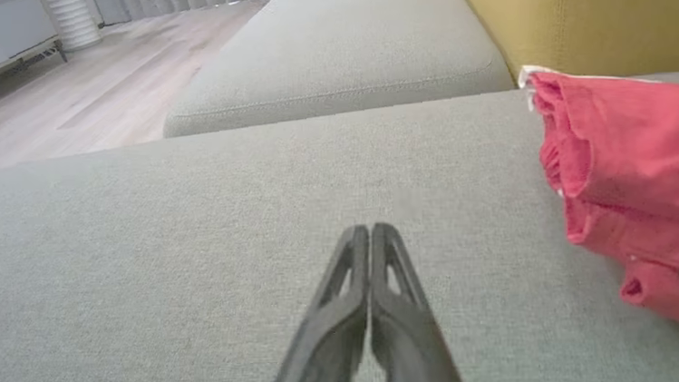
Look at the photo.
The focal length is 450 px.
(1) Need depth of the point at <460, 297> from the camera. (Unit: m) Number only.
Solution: 0.233
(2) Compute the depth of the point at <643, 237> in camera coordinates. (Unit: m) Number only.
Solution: 0.176
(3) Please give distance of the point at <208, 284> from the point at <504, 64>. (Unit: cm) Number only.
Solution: 56.4
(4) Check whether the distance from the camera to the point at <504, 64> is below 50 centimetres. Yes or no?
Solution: no
